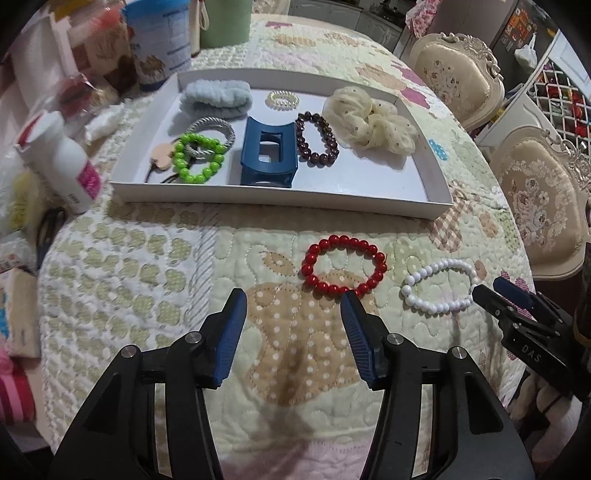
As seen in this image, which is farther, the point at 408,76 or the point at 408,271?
the point at 408,76

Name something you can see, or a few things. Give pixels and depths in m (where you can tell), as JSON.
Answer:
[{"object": "white tray", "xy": [281, 194], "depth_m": 0.173}, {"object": "quilt", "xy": [148, 281], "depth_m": 0.155}, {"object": "red bead bracelet", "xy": [344, 266]}]

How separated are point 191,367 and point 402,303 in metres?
0.177

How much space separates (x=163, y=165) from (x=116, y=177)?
0.049 metres

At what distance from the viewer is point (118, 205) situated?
17.3 centimetres

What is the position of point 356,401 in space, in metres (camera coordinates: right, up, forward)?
(0.051, -0.126, 0.142)

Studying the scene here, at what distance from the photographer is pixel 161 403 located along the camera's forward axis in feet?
0.389

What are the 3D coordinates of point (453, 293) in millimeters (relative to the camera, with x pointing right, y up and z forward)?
(170, -55, 191)

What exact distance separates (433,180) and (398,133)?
0.069m

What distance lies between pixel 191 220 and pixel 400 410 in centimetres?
18.9

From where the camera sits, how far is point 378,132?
8.58 inches

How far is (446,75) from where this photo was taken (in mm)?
548

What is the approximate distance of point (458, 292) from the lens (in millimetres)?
193

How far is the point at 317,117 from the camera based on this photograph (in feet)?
0.793

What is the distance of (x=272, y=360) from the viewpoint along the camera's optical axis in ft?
0.488

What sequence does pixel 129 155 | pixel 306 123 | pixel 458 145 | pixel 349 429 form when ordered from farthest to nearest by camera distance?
1. pixel 458 145
2. pixel 306 123
3. pixel 129 155
4. pixel 349 429

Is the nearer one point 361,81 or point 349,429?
point 349,429

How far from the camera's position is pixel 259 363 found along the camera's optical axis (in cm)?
14.6
